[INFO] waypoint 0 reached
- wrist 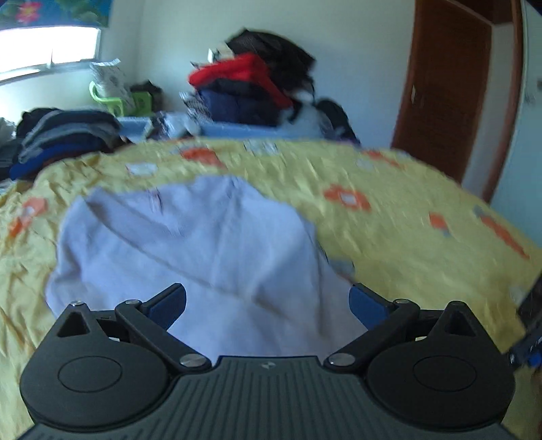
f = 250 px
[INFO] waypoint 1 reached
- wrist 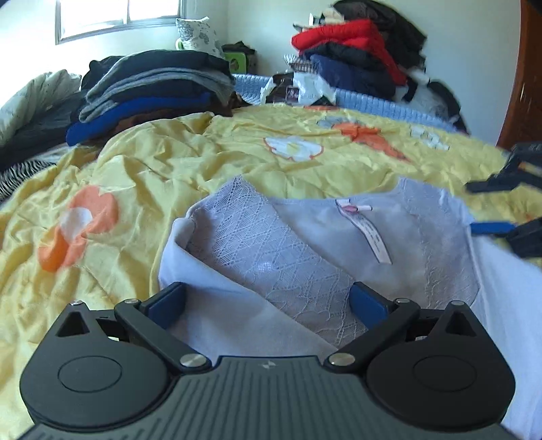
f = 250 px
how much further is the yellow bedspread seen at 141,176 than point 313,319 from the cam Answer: Compared with point 313,319, the yellow bedspread seen at 141,176 is farther from the lens by 77 millimetres.
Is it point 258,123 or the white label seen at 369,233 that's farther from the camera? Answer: Of point 258,123 and the white label seen at 369,233, the one farther from the camera is point 258,123.
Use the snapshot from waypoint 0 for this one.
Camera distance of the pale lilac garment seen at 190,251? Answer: The distance from the camera to the pale lilac garment seen at 190,251 is 270 millimetres.
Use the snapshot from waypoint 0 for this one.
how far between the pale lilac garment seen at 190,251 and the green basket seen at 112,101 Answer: A string stretched from the pale lilac garment seen at 190,251 to the green basket seen at 112,101 would measure 1870 millimetres.
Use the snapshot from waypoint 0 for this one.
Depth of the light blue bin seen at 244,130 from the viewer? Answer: Relative to the camera, the light blue bin seen at 244,130 sits at a depth of 774 millimetres.
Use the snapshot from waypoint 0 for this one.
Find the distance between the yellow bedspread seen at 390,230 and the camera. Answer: Relative to the camera, the yellow bedspread seen at 390,230 sits at a depth of 377 millimetres.
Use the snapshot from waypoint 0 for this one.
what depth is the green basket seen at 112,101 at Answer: Measured from the camera, the green basket seen at 112,101 is 1466 millimetres away.
